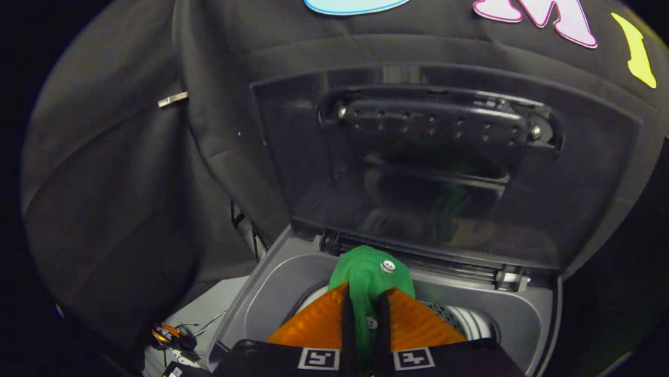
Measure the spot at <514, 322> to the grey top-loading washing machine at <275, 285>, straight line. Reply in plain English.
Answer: About 286 mm apart.
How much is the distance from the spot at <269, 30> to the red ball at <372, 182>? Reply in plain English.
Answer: I don't see any red ball in this image.
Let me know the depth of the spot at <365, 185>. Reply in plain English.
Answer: About 225 mm.
